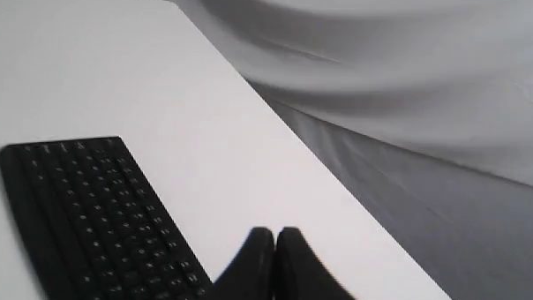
How far laterally do the gripper fingers have to travel to be aligned with the keyboard @ [93, 229]? (Unit: centimetres) 17.9 centimetres left
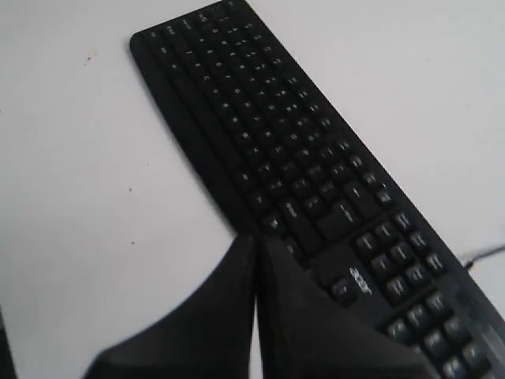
How far laterally do the gripper fingers have to travel to be aligned with the keyboard @ [260, 141]? (Unit: centimetres) 0.9 centimetres right
